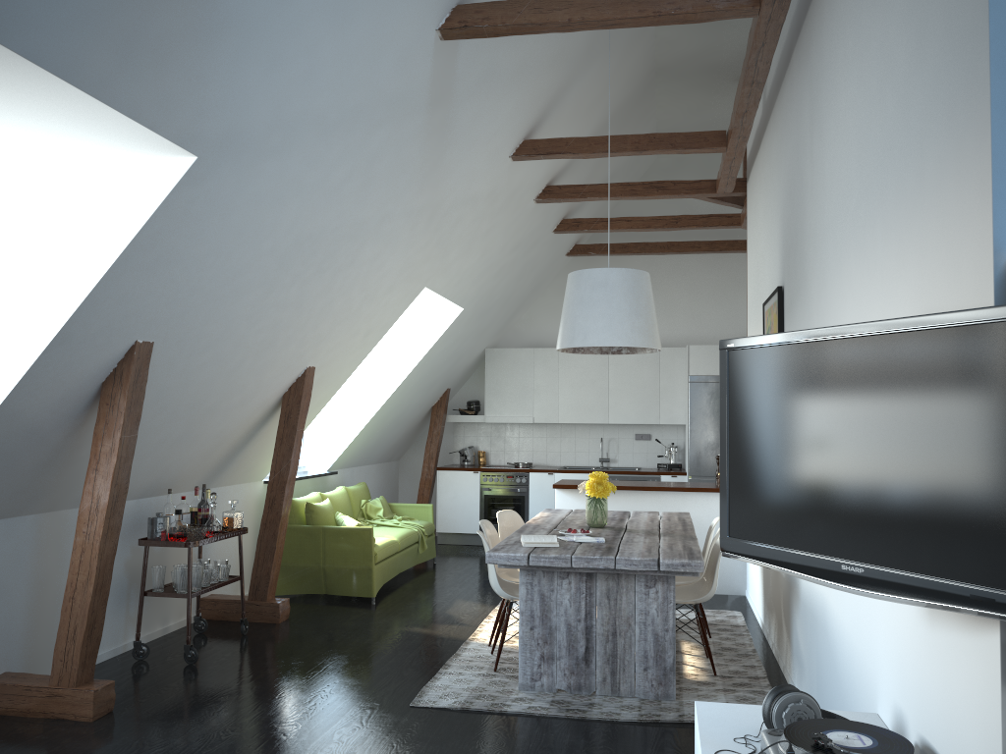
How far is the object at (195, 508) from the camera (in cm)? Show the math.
Edges: (195, 486), (194, 525)
Actual size ≈ 26.3 cm
Size in the image = √((195 − 194)² + (525 − 486)²) = 39 px
Focal length ≈ 870 px
Depth = focal length × actual size / size in the image = 870 × 26.3 / 39 = 586.7 cm
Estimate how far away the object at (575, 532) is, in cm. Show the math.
Edges: (558, 532), (589, 530)
Actual size ≈ 19.5 cm
Size in the image = √((589 − 558)² + (532 − 530)²) = 31 px
Depth = focal length × actual size / size in the image = 870 × 19.5 / 31 = 547.3 cm
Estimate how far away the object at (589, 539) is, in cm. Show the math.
Edges: (573, 538), (605, 539)
Actual size ≈ 18.6 cm
Size in the image = √((605 − 573)² + (539 − 538)²) = 32 px
Depth = focal length × actual size / size in the image = 870 × 18.6 / 32 = 505.7 cm
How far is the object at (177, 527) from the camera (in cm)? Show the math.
Edges: (180, 509), (175, 541)
Actual size ≈ 20.1 cm
Size in the image = √((180 − 175)² + (541 − 509)²) = 32 px
Depth = focal length × actual size / size in the image = 870 × 20.1 / 32 = 546.5 cm
